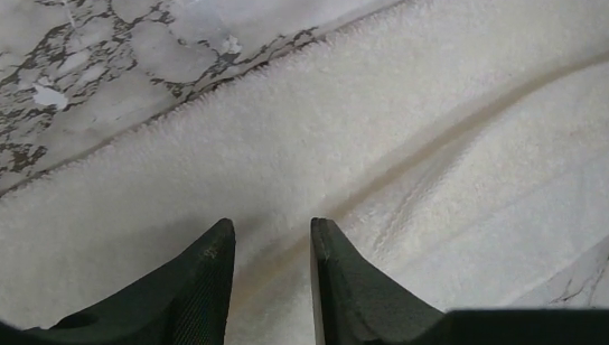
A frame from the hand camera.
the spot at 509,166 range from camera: 211 mm
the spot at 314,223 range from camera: 145 mm
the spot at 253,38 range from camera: 156 mm
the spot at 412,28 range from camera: 176 mm
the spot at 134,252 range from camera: 153 mm
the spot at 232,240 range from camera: 137 mm
